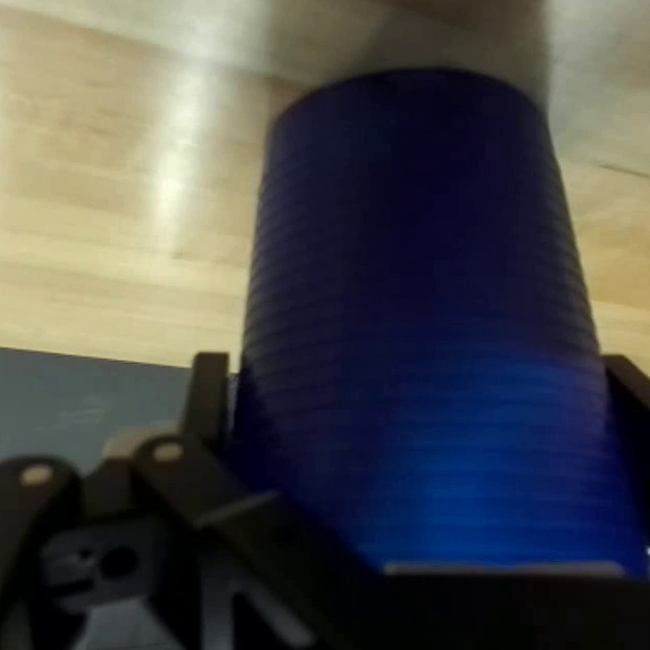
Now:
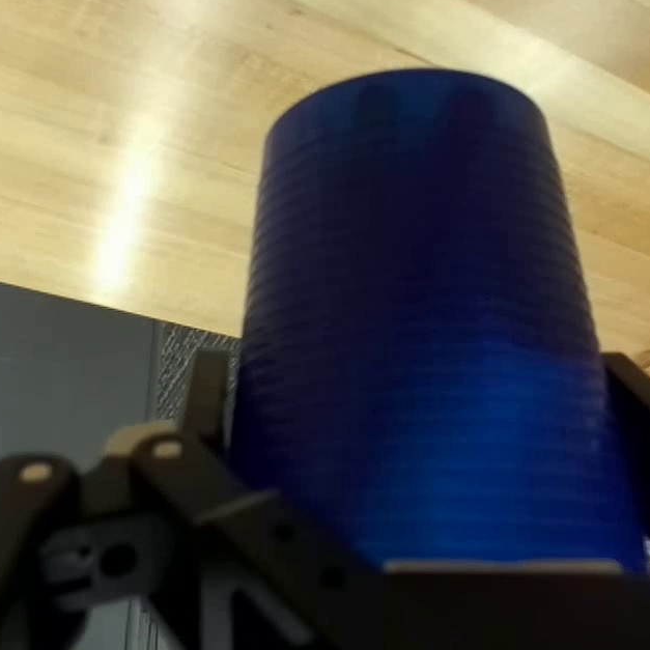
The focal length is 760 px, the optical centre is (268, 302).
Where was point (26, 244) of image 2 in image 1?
[86, 329]
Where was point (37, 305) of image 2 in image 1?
hidden
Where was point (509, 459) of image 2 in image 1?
on the gripper
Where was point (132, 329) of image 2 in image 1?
hidden
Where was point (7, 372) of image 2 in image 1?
hidden
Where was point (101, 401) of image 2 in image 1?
hidden
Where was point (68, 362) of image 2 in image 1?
hidden
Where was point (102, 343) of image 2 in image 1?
hidden
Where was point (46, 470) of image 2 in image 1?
on the gripper
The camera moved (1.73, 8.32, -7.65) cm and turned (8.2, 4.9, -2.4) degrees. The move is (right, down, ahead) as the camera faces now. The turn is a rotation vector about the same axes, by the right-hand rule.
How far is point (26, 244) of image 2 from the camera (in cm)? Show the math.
In image 1: (86, 329)
Lens distortion: small
With the camera's turn undone = (86, 329) rotated by (-8.2, -4.9, 2.4) degrees = (9, 432)
Disparity in y = 432 - 244 = 188 px
Pixels from centre = 432 - 302 = 130 px
Depth = (focal length * move down - pixels from centre * move ahead) / disparity = (760 * 8.32 - 130 * (-7.65)) / 188 = (6323.2 - (-994.5)) / 188 = 7317.7 / 188 = 38.9 cm
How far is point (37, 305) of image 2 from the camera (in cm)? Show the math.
In image 1: hidden, so can't triangulate
Depth: about 155.3 cm
